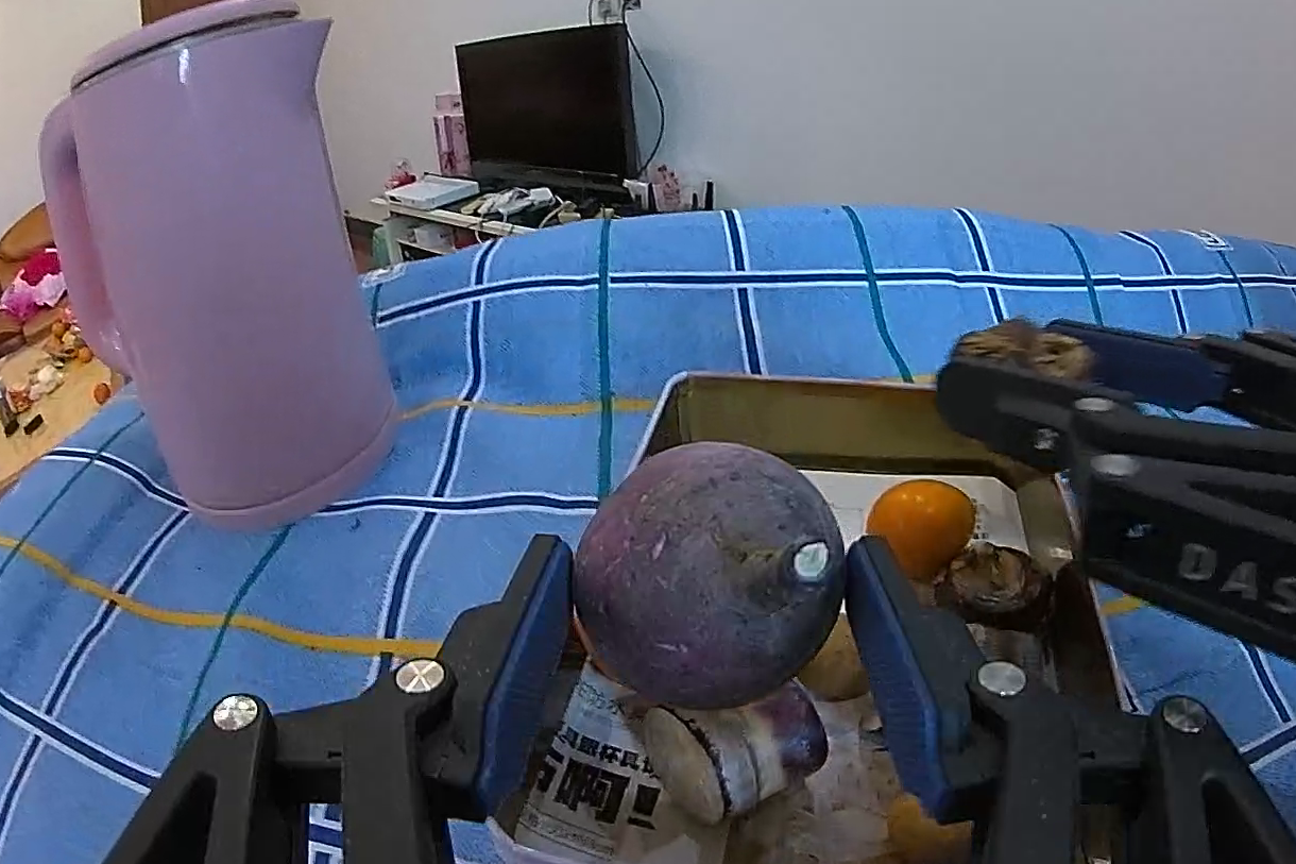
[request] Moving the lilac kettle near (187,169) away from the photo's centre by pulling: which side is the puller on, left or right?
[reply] Left
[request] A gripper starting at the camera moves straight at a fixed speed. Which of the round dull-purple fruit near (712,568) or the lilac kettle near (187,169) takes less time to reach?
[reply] The round dull-purple fruit
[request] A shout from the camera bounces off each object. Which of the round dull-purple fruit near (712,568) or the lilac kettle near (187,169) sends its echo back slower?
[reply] The lilac kettle
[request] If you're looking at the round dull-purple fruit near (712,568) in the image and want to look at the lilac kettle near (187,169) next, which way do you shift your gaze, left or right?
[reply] Left
